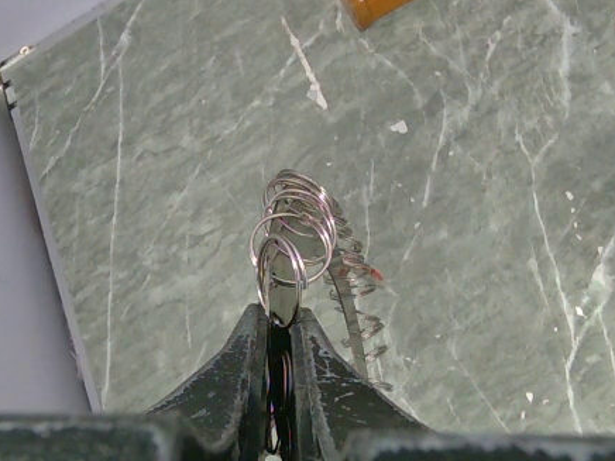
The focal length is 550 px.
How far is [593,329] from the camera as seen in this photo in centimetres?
37.5

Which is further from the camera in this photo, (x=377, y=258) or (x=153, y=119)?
(x=153, y=119)

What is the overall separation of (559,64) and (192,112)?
30.6 cm

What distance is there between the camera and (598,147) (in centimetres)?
40.5

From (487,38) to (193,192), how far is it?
0.894ft

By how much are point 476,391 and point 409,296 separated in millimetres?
80

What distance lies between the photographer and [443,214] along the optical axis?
1.382ft

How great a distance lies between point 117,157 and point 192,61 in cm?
11.4

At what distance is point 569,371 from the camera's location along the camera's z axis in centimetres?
37.2

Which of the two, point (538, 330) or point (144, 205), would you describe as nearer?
point (538, 330)

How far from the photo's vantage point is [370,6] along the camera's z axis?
456 millimetres

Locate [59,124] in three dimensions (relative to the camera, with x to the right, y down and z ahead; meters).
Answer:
(-0.246, -0.105, 0.542)

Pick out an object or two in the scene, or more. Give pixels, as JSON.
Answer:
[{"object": "keyring", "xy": [294, 236]}]

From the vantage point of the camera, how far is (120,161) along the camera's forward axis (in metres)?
0.512

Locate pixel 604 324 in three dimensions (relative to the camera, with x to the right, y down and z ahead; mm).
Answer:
(199, 64, 374)

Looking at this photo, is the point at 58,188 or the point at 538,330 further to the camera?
the point at 58,188

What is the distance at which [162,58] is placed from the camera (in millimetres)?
529

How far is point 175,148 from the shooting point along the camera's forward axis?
1.638 ft
